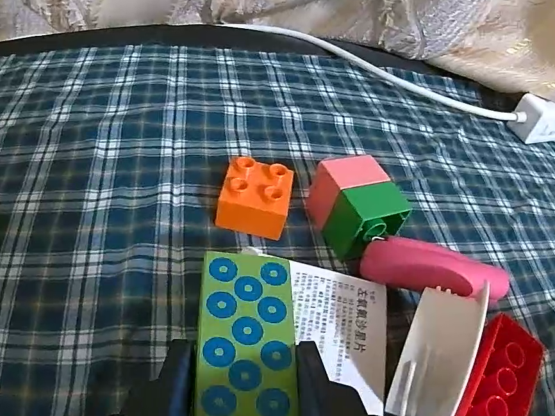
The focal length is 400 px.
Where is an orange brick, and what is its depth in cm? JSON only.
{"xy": [256, 194], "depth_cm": 17.9}
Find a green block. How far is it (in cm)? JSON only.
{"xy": [369, 211], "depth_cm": 16.7}
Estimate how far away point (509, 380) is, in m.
0.133
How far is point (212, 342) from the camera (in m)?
0.114
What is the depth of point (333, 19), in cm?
32.1
